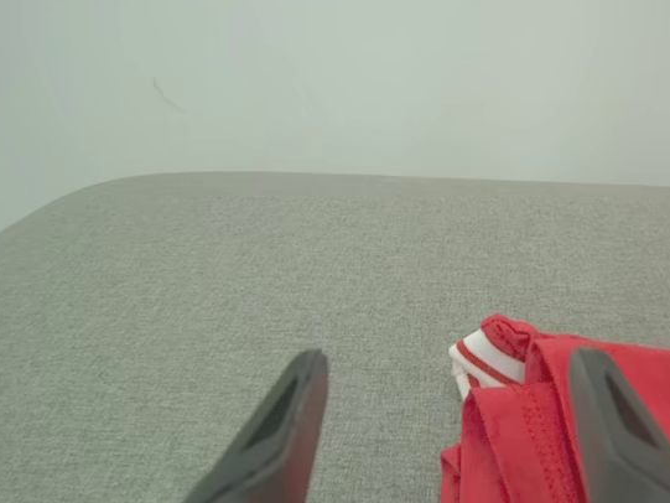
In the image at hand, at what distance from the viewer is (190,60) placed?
2.213 feet

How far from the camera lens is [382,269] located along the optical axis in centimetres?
33.1

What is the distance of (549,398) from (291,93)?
0.545 m

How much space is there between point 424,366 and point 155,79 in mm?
537

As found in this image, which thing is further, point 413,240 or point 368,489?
point 413,240

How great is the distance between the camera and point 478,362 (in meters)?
0.210

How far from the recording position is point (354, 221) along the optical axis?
1.302ft

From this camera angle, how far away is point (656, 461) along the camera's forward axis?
0.231 feet

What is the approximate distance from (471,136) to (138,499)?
0.519 meters

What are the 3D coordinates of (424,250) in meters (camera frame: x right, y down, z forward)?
(0.052, -0.001, 0.345)

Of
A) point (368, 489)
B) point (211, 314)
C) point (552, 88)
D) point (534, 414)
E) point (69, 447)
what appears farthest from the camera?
point (552, 88)

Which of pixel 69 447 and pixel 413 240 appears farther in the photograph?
pixel 413 240

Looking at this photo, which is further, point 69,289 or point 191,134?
point 191,134

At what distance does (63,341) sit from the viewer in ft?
1.012

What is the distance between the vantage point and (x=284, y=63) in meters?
0.654

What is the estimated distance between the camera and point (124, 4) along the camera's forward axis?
667mm

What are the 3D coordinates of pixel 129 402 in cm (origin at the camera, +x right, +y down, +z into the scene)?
(-8.4, 6.3, 26.0)

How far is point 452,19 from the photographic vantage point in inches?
23.68

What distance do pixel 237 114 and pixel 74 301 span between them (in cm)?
38.5

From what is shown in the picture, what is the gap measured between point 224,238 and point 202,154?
344 mm

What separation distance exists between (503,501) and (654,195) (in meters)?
0.341

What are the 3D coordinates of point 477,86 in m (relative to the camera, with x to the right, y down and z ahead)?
(0.146, -0.166, 0.619)

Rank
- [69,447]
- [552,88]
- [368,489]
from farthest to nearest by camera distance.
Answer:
[552,88], [69,447], [368,489]
